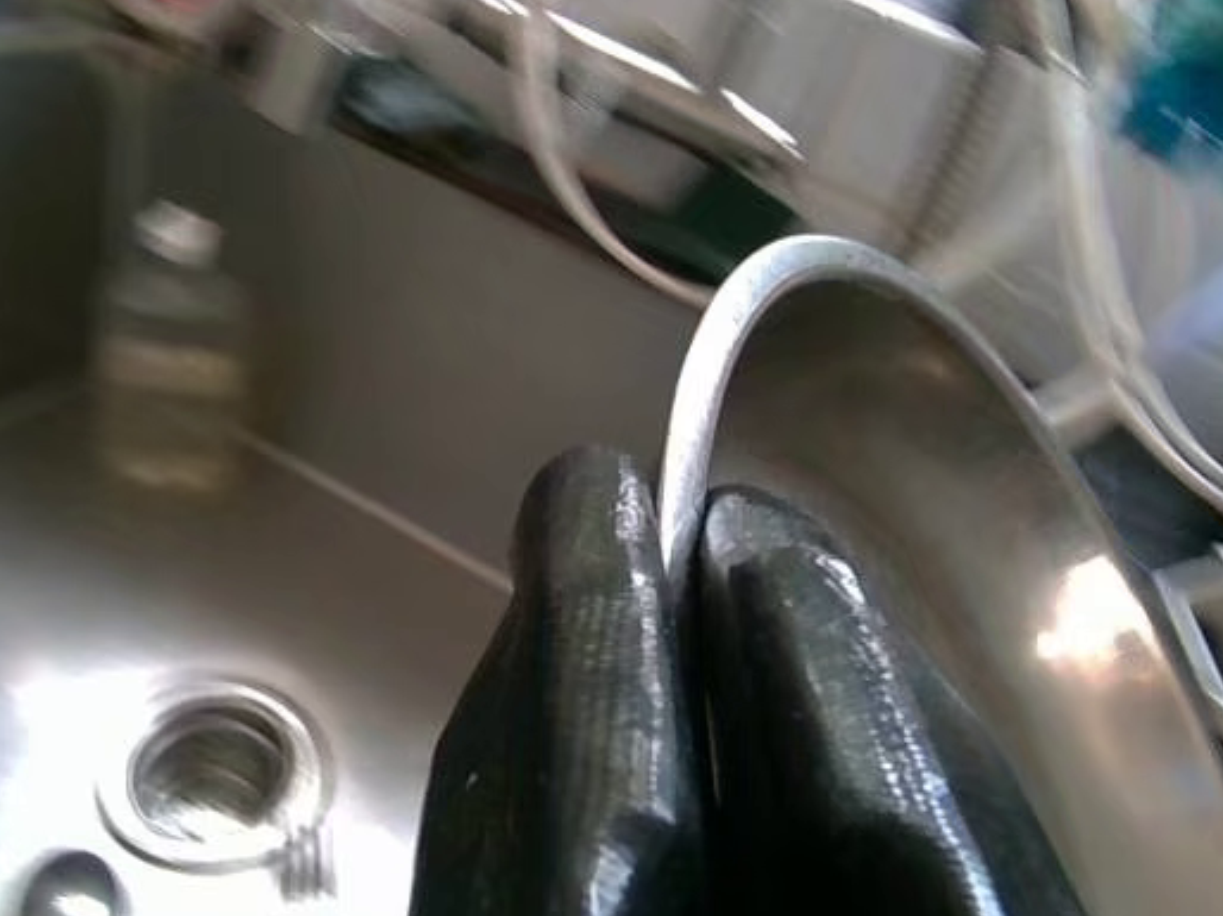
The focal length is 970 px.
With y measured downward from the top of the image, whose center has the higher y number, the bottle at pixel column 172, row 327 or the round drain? the round drain
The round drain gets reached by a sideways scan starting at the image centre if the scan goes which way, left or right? left
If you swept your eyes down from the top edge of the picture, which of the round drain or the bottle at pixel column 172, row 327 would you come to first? the bottle
